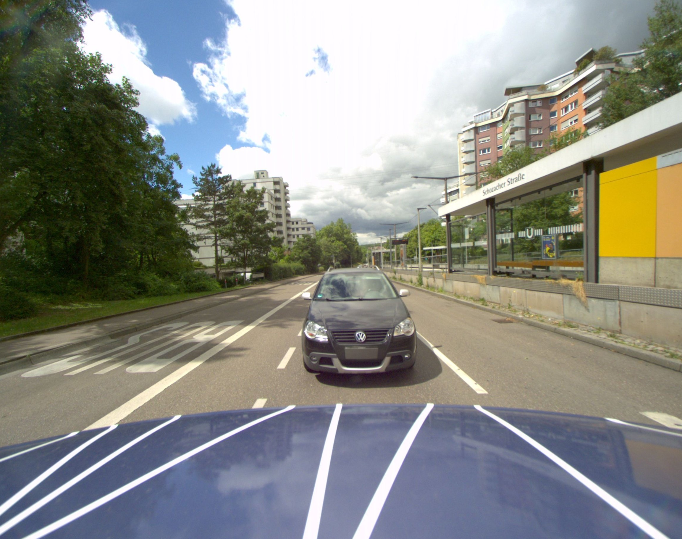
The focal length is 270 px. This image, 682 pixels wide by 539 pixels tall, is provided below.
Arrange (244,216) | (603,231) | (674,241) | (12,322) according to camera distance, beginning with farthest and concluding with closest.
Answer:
(244,216)
(12,322)
(603,231)
(674,241)

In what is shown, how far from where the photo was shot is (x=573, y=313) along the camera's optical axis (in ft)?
18.8

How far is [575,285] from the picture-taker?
5757 millimetres

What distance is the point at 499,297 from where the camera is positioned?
8.37 meters

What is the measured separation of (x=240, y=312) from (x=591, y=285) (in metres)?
10.3

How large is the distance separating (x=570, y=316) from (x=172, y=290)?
20945 millimetres

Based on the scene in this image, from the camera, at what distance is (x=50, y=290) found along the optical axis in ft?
42.0

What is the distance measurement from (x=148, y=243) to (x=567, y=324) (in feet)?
71.6

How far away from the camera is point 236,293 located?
1757 centimetres

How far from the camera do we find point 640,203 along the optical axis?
4.39 meters

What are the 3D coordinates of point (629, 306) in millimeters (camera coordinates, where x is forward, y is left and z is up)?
(4540, -4828, -622)

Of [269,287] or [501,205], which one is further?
[269,287]

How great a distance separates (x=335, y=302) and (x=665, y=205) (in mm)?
5386

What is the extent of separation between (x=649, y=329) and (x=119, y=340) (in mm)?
10626

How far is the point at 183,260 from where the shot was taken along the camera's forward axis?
32076 mm

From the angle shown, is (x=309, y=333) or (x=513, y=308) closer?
(x=309, y=333)

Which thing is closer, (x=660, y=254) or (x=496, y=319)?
(x=660, y=254)

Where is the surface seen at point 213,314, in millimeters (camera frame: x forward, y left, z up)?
(10074, 4783, -1708)

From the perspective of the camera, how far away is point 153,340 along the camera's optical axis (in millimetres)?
6667

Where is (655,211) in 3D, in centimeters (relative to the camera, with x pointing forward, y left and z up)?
(418, -484, 89)

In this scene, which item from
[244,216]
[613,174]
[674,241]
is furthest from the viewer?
[244,216]

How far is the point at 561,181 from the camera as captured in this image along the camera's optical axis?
6.23m

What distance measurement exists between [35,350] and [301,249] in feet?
147
